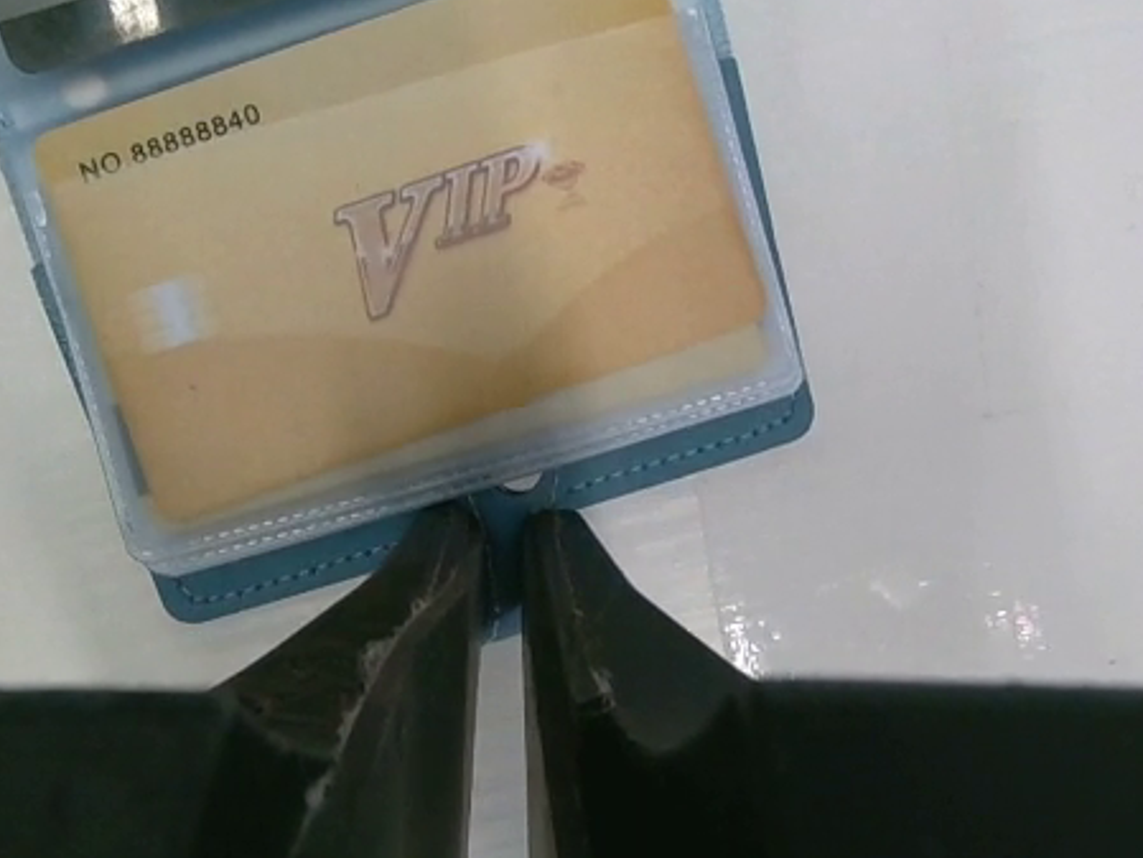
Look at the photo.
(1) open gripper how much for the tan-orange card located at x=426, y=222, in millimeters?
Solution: Close to 52 millimeters.
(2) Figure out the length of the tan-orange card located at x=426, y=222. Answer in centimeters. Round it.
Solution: Around 8 centimeters long.
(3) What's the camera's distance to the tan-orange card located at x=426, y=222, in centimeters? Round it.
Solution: That's 13 centimeters.
